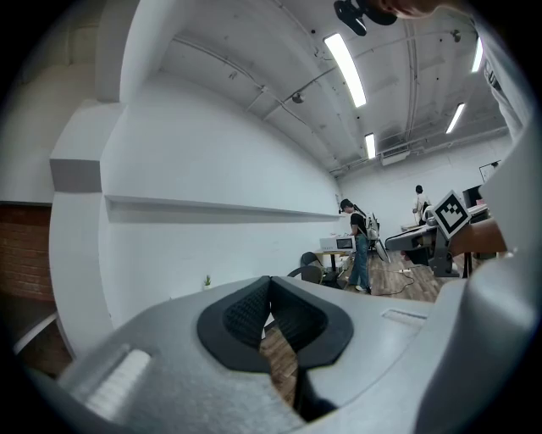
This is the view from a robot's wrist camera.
depth check: point (x=273, y=212) vs point (x=216, y=208), which is farther
Answer:
point (x=273, y=212)
How much more distant than point (x=281, y=99) is point (x=285, y=121)? No need to be exact. Write numbers in words.
Answer:
fifty-one centimetres
I want to know how far point (x=216, y=208) is from point (x=355, y=218). No need to be exact. Write numbers in words.
Answer:
two hundred seventeen centimetres
Would you say point (x=168, y=219) is behind point (x=198, y=134), depth-wise, from the camera's view?
Answer:
no
What is the Euclidean distance between point (x=168, y=219) and point (x=285, y=121)? No need to be exact. Write numbers in words.
Answer:
two hundred forty-five centimetres
Determine the distance from point (x=281, y=99) to point (x=198, y=134). No need to be exact. Write numbers in words.
Answer:
one hundred forty-six centimetres
distance camera point (x=355, y=218)
No need to be exact. Write numbers in words.
Answer:
two hundred one centimetres
